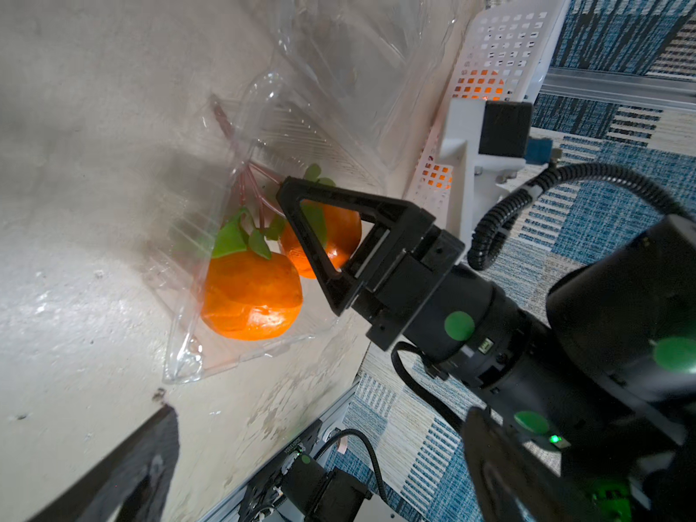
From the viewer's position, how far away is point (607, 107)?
583 millimetres

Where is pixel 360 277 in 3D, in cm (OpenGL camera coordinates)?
(0.6, -0.8, -15.4)

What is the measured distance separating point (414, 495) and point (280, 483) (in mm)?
413

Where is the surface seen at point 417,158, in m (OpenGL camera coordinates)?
(0.105, 0.150, -0.460)

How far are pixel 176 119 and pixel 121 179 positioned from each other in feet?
0.120

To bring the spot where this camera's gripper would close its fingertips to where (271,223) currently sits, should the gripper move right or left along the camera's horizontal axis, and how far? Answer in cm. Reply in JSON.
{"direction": "left", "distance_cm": 4.1}

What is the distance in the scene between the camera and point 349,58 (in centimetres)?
22.4

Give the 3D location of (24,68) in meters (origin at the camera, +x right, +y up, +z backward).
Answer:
(-0.105, 0.058, -0.083)

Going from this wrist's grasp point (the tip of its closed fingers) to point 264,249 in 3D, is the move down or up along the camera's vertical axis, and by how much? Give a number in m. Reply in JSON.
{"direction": "up", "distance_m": 0.054}

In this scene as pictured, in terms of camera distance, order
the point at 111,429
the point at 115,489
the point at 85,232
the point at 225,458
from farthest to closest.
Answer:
1. the point at 225,458
2. the point at 111,429
3. the point at 85,232
4. the point at 115,489

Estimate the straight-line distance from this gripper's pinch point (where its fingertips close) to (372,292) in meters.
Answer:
0.071

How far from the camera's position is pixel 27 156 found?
92 millimetres

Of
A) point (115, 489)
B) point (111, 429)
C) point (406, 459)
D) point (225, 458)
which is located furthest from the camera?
point (406, 459)

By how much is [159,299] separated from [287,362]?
0.678ft

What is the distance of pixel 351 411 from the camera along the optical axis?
773 millimetres

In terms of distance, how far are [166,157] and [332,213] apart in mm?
92

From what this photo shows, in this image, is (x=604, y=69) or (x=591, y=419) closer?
(x=591, y=419)

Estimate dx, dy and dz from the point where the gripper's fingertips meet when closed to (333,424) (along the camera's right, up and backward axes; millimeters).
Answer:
(-27, -296, -570)

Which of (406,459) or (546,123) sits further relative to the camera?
(406,459)

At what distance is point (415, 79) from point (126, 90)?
1.038ft

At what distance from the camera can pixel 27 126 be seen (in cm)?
8.9

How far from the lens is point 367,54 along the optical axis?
0.798 ft

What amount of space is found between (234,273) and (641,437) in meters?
0.209

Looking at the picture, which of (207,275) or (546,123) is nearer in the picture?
(207,275)

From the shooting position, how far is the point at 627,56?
520 millimetres

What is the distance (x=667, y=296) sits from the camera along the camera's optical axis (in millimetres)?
125

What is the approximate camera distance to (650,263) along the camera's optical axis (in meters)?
0.132
